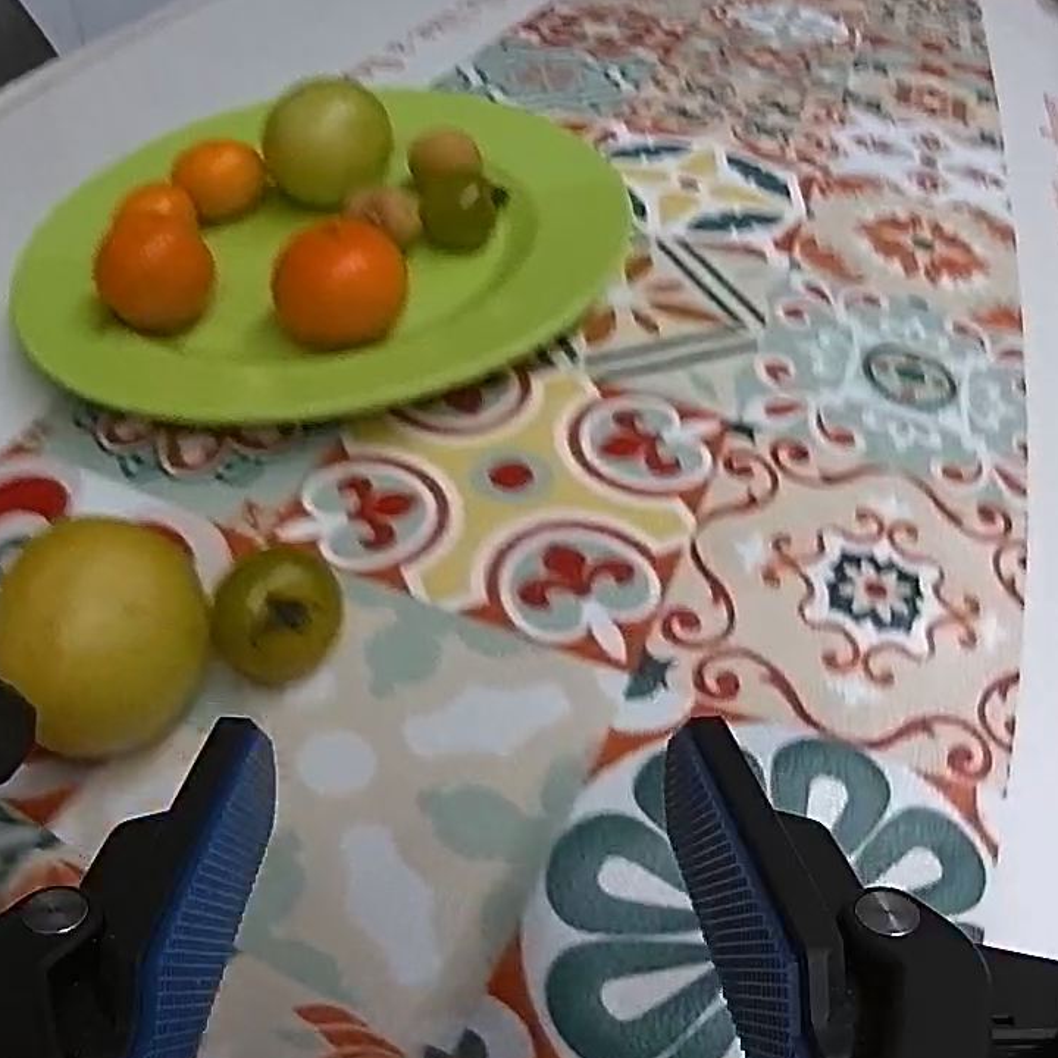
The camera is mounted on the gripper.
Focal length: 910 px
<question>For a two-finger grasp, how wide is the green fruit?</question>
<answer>1.1 inches.</answer>
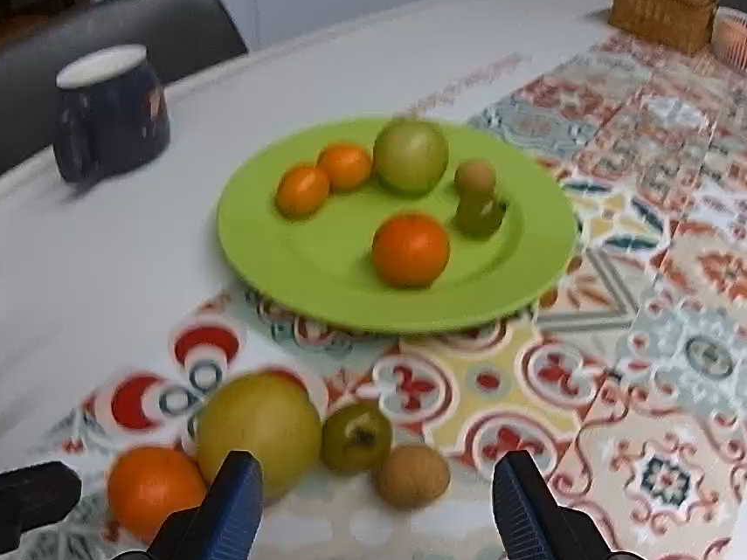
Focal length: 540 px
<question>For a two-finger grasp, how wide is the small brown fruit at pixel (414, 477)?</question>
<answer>1.0 inches.</answer>
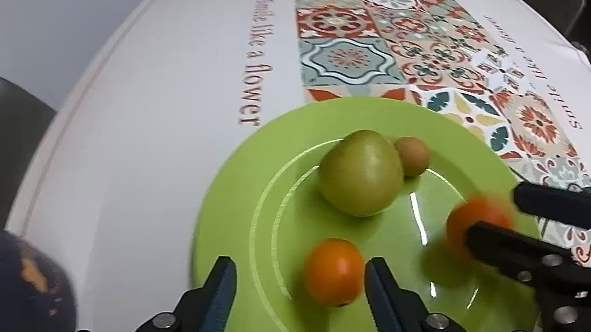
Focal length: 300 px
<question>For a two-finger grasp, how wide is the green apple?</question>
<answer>2.0 inches.</answer>
